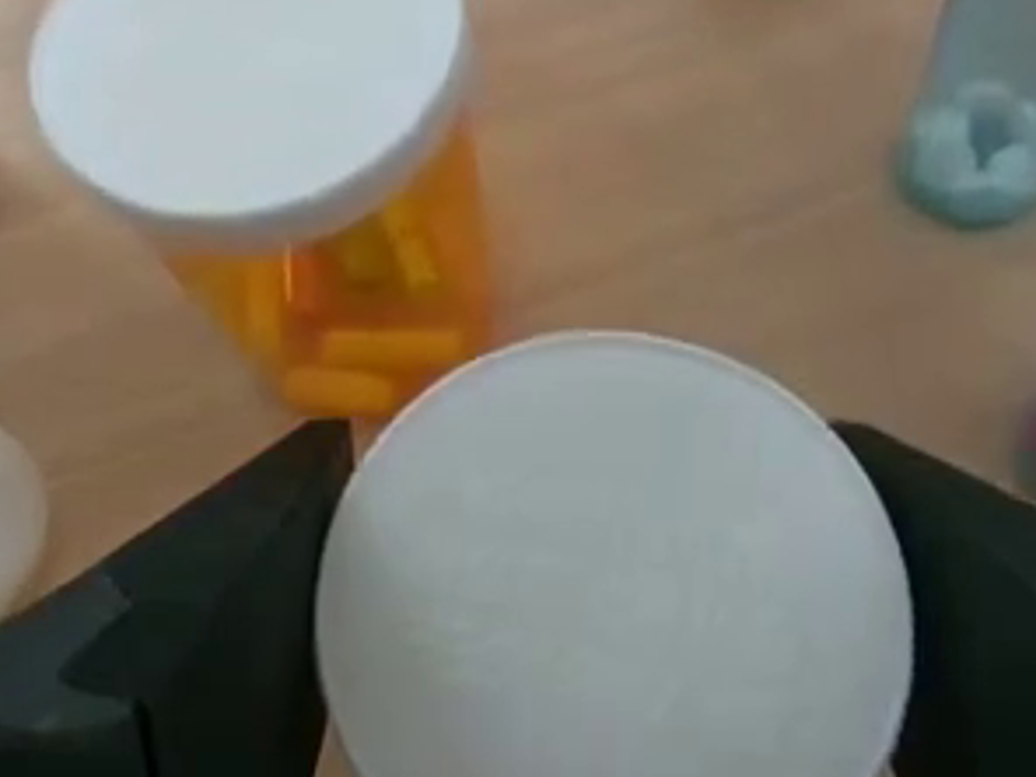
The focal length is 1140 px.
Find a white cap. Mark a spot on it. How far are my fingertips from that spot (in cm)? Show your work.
Where the fingertips would meet: pixel (591, 471), depth ≈ 11.0 cm
White cap: pixel (610, 607), depth ≈ 8.4 cm
Forward = object depth − fingertip depth = 8.4 − 11.0 = -2.6 cm
Right of the fingertips ≈ -0.1 cm
Down from the fingertips ≈ 0.6 cm
Straight-line distance = √(forward² + right² + down²) = √((-2.6)² + (-0.1)² + 0.6²) = 2.7 cm
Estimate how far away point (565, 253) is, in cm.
17.3
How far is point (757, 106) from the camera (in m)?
0.18
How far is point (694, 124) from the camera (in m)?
0.18
